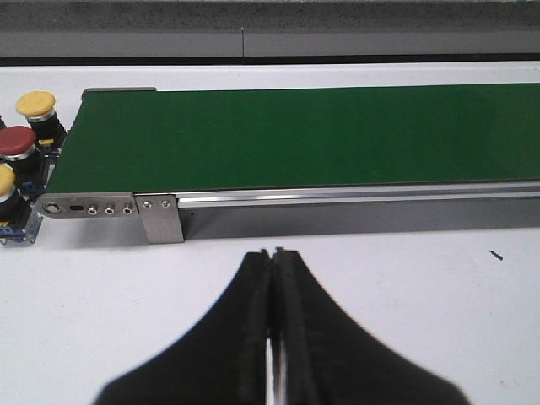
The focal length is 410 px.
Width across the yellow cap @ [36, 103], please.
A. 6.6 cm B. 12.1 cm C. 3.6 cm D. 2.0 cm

C

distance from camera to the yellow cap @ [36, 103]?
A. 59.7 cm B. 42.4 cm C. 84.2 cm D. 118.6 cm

B

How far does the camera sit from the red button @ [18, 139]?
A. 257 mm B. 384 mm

B

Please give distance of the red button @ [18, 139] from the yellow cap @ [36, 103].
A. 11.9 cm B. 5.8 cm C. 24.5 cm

B

